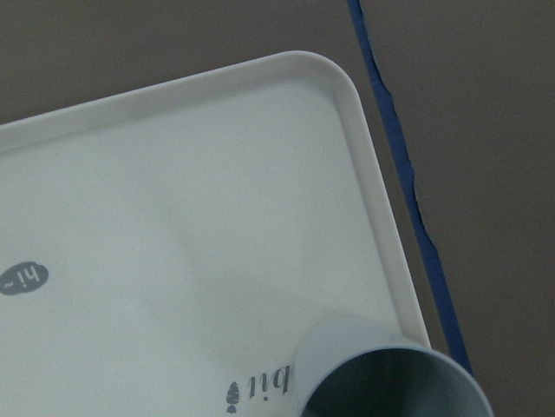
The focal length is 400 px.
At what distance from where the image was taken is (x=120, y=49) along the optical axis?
226 mm

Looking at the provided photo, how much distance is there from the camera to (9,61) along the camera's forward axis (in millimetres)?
222

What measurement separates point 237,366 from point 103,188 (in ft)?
0.406

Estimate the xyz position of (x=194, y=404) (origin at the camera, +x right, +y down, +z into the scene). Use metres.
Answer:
(-0.046, 0.107, 0.224)

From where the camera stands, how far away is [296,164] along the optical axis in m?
0.230

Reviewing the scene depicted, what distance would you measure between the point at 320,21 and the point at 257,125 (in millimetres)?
71

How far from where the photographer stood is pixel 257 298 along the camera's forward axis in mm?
227

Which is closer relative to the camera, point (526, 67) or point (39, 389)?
point (39, 389)

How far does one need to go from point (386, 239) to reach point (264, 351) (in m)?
0.094

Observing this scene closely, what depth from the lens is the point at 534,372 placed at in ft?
0.780

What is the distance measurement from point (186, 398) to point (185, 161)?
132 millimetres

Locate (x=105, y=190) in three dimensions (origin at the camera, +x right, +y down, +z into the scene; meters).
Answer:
(-0.096, -0.011, 0.223)

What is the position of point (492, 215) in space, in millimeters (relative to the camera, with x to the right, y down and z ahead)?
(127, 2, 238)

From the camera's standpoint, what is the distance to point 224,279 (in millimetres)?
227

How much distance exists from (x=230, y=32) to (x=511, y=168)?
0.183 metres

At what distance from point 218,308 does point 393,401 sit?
114 mm

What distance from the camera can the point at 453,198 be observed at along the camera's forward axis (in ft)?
0.776

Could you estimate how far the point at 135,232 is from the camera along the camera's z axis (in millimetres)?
224

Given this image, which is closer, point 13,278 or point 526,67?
point 13,278

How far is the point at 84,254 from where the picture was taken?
222 mm
